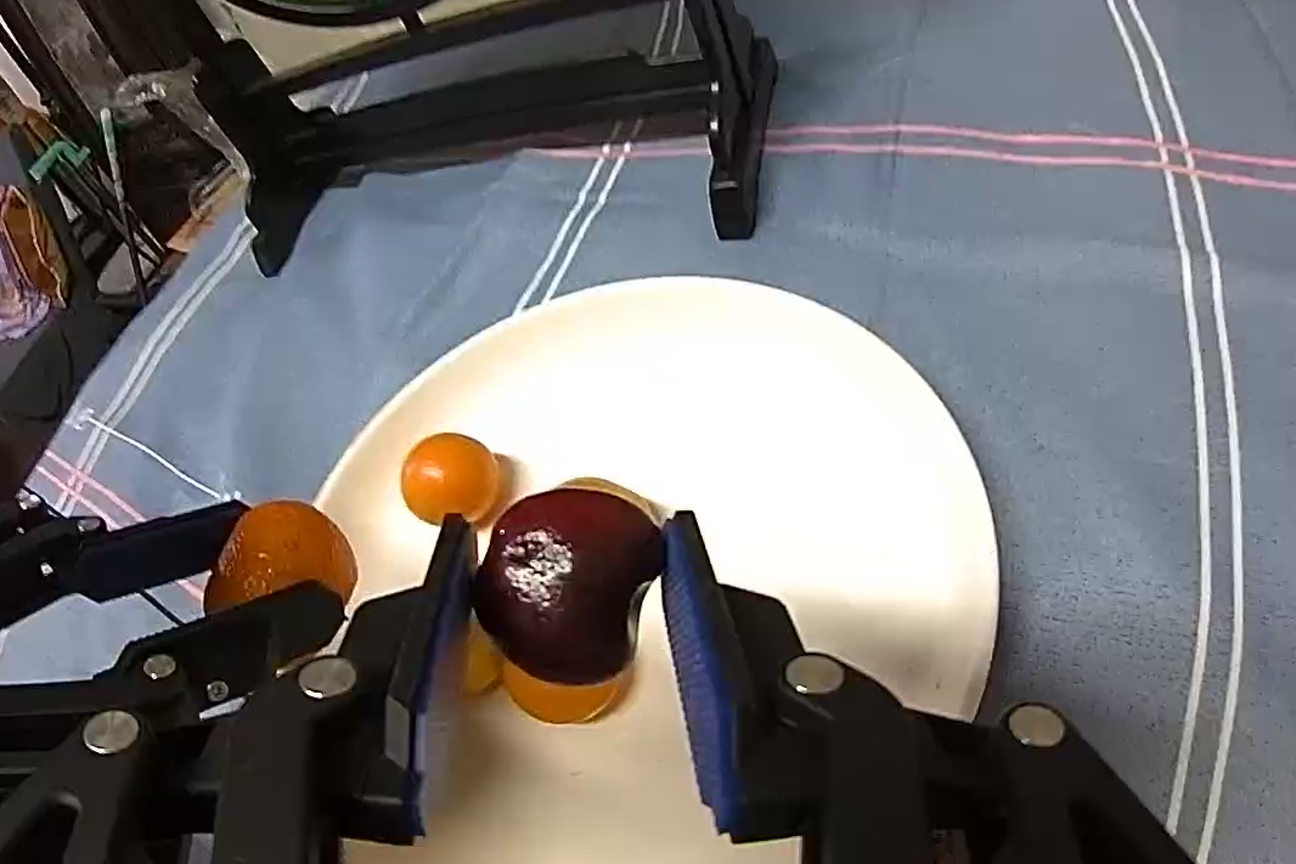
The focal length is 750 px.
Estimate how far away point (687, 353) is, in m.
0.293
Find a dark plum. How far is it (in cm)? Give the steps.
Location: (565, 586)
Edges: (485, 556), (637, 607)
Size in pixels = sqrt((637 - 485)^2 + (607 - 556)^2) = 160 px
Actual size: about 2.3 cm
Distance = focal length * actual size / size in pixels = 750 * 2.3 / 160 = 10.8 cm
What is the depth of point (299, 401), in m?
0.394
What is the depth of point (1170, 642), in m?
0.159
